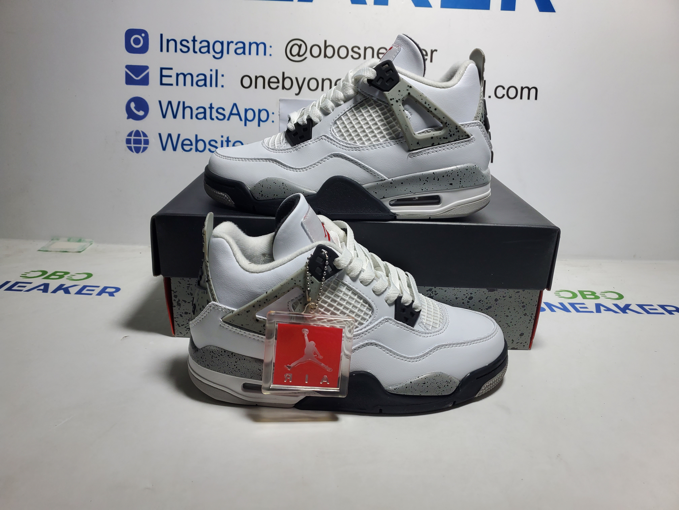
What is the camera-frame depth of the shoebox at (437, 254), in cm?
56.7
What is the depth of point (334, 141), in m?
0.407
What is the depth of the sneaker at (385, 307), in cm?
40.8
